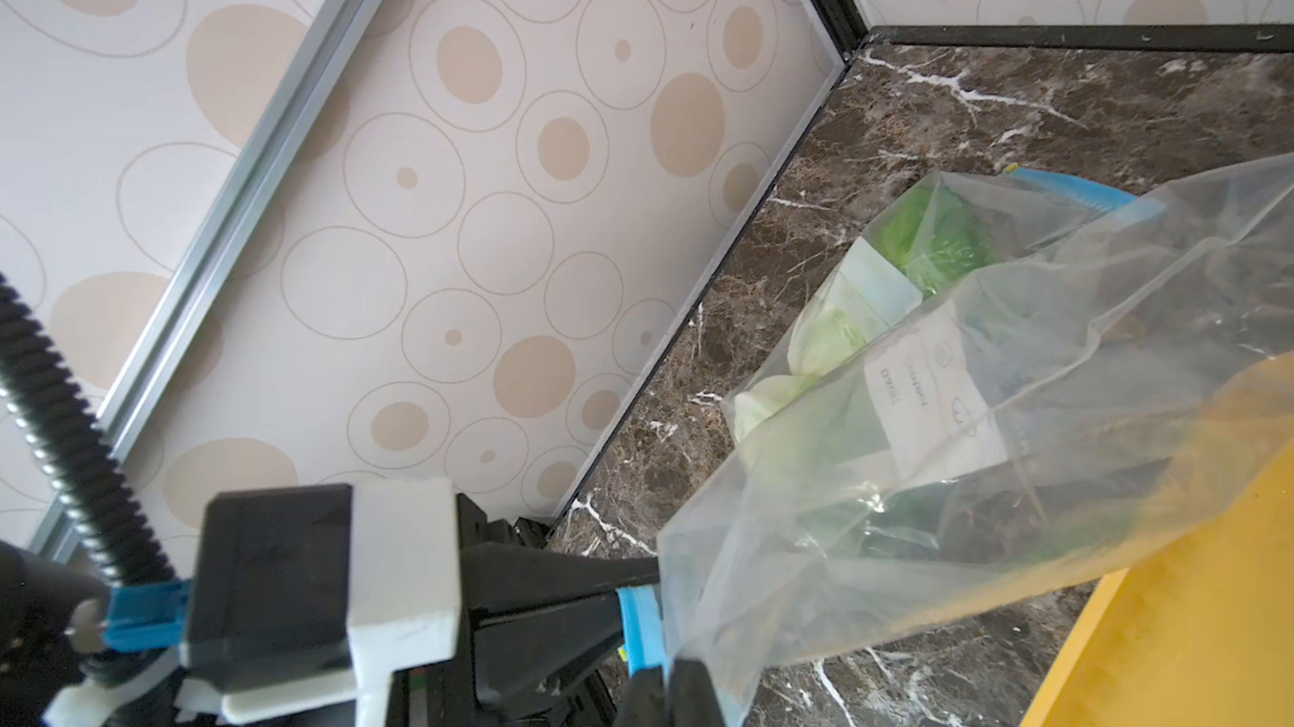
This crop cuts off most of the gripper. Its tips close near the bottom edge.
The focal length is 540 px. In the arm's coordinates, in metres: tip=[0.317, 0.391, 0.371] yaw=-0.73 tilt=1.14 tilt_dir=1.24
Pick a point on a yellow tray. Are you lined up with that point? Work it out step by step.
Yellow tray: pixel (1249, 655)
Spot straight below the gripper: (671, 693)
Offset right in the image ≈ 0.104 m
Offset up in the image ≈ 0.028 m
Image right, in the arm's axes = (cos(yaw), sin(yaw)) = (cos(-0.73), sin(-0.73)) = (0.745, -0.667)
Image up, in the arm's axes = (-sin(yaw), cos(yaw)) = (0.667, 0.745)
Move = offset right × image right + offset up × image up = 0.104 × (0.745, -0.667) + 0.028 × (0.667, 0.745) = (0.096, -0.049) m
Target = tip + move = (0.317, 0.391) + (0.096, -0.049) = (0.413, 0.342) m
Length of the move = √(0.096² + (-0.049)²) = 0.108 m
Lined up (within 0.02 m)? 0.108 ≥ 0.02, so no
